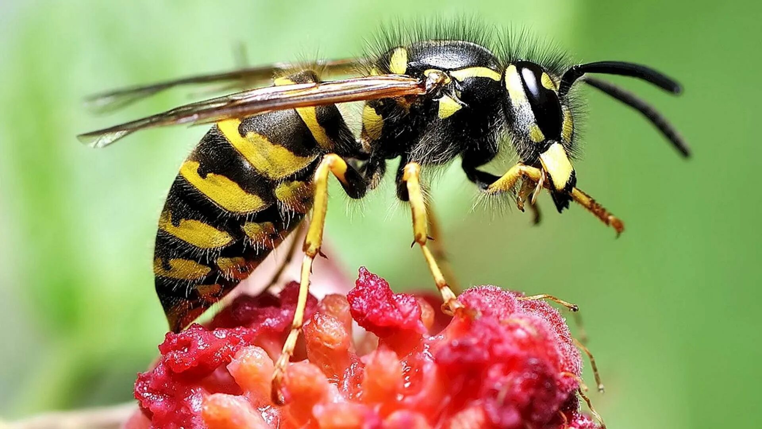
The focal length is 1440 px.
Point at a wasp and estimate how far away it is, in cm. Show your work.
Pixel: (317, 144)
Opposite edges: (166, 204), (674, 80)
Size in pixels = √((674 - 166)² + (204 - 80)²) = 523 px
Actual size ≈ 1.5 cm
Depth = focal length × actual size / size in pixels = 1440 × 1.5 / 523 = 4.1 cm
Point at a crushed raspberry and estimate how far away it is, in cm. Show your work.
Pixel: (371, 363)
Opposite edges: (139, 379), (577, 360)
Size in pixels = √((577 - 139)² + (379 - 360)²) = 438 px
Actual size ≈ 1.1 cm
Depth = focal length × actual size / size in pixels = 1440 × 1.1 / 438 = 3.6 cm
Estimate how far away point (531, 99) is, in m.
0.042
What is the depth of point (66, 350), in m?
0.057
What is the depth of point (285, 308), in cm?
4.1
